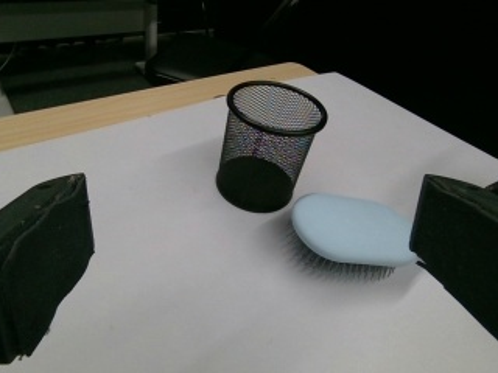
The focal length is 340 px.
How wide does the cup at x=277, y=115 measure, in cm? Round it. ~8 centimeters
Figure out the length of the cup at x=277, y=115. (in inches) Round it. ~5 inches
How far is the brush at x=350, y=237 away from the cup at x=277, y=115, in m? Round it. ~0.14 meters
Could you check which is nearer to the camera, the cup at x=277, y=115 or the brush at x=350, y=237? the brush
